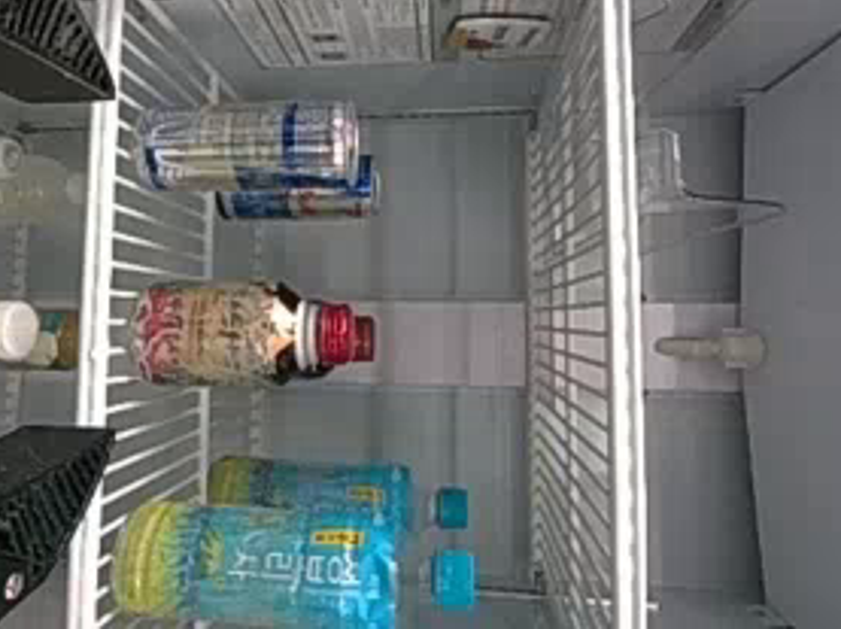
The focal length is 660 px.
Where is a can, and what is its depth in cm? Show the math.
Position in the image: (265, 147)
Edge pixels: (137, 151), (356, 142)
Apparent span = sqrt((356 - 137)^2 + (151 - 142)^2) = 219 px
Real span ≈ 13.2 cm
Depth = focal length * real span / apparent span = 660 * 13.2 / 219 = 39.8 cm
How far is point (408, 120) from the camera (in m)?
0.69
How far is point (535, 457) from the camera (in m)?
0.63
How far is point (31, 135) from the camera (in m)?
0.73
